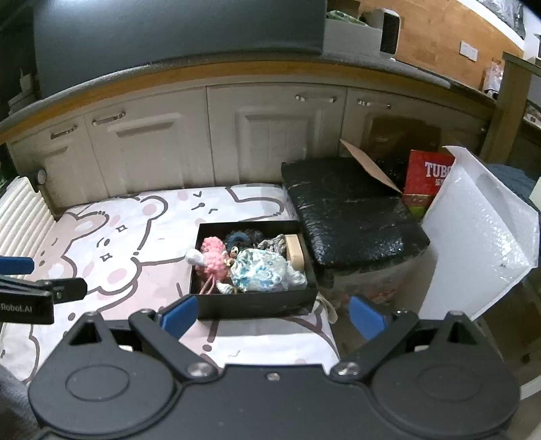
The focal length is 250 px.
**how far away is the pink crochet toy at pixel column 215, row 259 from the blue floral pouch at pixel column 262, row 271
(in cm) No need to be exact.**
8 centimeters

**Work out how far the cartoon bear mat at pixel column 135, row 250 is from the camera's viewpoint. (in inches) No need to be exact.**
20 inches

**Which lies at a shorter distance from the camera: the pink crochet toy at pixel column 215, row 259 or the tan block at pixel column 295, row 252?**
the pink crochet toy

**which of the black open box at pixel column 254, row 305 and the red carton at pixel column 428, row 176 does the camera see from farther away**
the red carton

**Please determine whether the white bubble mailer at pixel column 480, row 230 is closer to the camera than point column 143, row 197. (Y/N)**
Y

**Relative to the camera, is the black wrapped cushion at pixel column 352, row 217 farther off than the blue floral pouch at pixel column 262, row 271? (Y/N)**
Y

